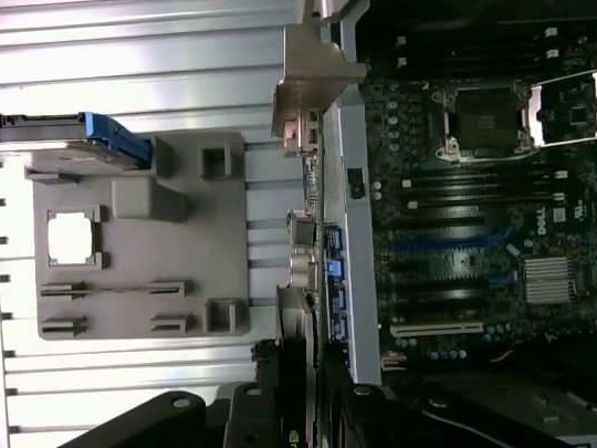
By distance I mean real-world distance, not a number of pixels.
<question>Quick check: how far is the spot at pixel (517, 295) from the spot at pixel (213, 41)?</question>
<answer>About 0.398m.</answer>
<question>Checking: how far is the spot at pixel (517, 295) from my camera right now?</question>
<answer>Depth: 0.435m.</answer>
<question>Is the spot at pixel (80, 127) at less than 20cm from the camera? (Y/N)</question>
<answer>N.</answer>
